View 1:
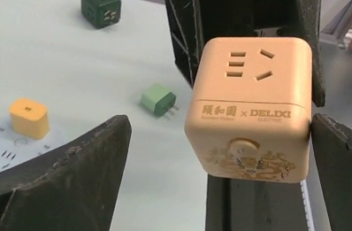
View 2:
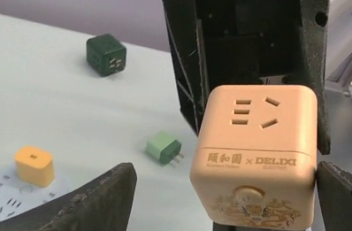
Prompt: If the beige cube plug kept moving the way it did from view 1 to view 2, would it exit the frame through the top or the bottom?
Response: the bottom

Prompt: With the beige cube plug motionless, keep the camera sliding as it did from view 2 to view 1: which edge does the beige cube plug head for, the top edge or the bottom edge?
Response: the top edge

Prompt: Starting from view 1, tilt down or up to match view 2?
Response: up

